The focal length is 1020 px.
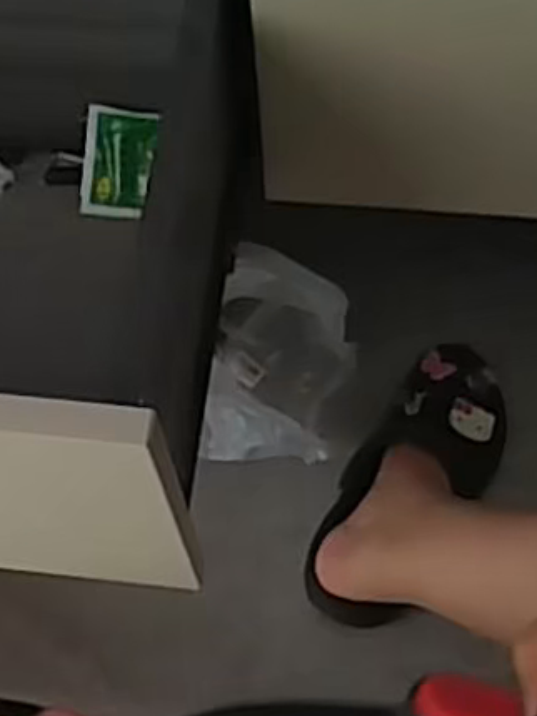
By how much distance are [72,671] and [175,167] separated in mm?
472

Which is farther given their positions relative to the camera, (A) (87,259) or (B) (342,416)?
(B) (342,416)

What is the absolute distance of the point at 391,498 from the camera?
0.762 m

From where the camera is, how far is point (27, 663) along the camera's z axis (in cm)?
83.2

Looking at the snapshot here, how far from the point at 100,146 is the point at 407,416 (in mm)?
323

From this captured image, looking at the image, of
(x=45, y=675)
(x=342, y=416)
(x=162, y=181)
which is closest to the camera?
(x=162, y=181)

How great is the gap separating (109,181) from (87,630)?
1.196 ft

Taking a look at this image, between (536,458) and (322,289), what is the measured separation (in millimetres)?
304

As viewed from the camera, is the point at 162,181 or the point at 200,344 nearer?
the point at 162,181

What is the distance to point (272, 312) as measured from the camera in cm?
90.6

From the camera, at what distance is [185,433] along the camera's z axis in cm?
58.4

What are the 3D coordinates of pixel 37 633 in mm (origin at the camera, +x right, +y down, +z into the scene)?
(-190, 227, 830)

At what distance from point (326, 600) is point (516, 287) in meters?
0.375

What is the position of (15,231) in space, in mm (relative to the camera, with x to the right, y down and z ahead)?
(-169, -84, 692)

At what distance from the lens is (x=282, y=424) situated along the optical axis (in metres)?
0.832

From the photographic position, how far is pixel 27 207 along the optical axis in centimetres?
69.6

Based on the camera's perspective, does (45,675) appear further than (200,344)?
Yes

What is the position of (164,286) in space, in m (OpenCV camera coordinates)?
(-0.053, -0.036, 0.525)

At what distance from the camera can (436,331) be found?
3.325 feet

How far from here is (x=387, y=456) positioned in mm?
801

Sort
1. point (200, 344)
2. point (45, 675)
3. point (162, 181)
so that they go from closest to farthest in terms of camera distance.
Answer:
point (162, 181) < point (200, 344) < point (45, 675)

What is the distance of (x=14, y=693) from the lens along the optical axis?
32.57 inches

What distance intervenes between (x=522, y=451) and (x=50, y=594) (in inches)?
18.05
